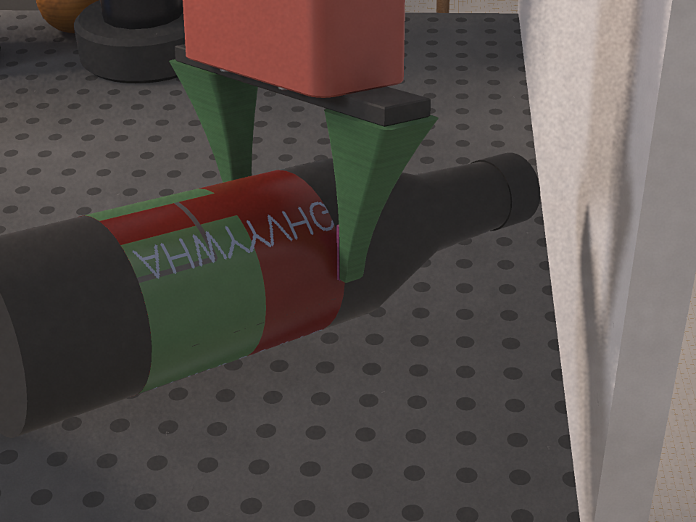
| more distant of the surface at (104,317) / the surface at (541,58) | the surface at (541,58) |
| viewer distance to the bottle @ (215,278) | 34.3 centimetres |
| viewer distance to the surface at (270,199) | 36.6 centimetres |
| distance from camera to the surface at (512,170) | 44.6 centimetres |
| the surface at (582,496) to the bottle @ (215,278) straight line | 19.8 centimetres |
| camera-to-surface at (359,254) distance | 36.6 centimetres |
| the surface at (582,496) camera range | 45.1 centimetres |
